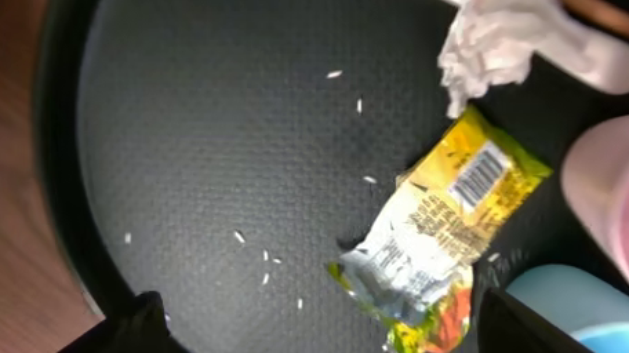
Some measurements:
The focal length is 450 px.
<question>How far is the barcode at (479, 175) in front of your fingers, counting only the gripper's forward direction? Round it. Say it as you would aloud.</question>
<answer>Twelve centimetres.</answer>
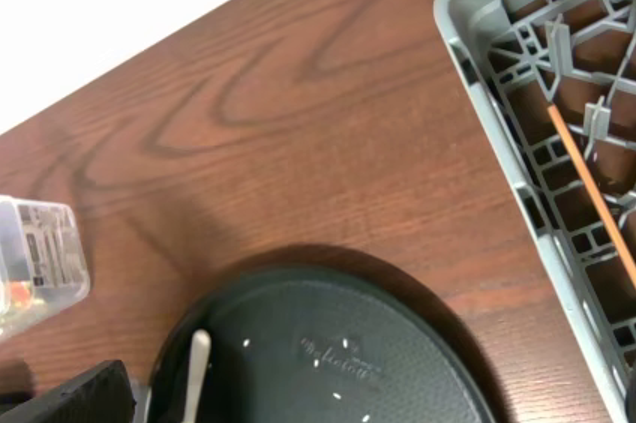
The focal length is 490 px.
<question>How far is the thin orange rod at (609, 224) in front of your fingers, counting only the gripper's forward direction? Round it. Say it as you would aloud.</question>
<answer>Twenty-two centimetres.</answer>
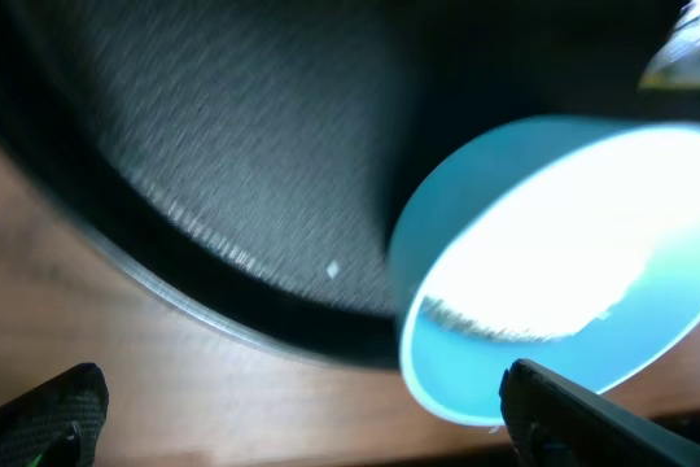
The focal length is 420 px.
<question>How far is the round black tray at (211, 155) in front of your fingers, counting only the gripper's forward direction? Round it. Say it as you would aloud.</question>
<answer>Six centimetres.</answer>
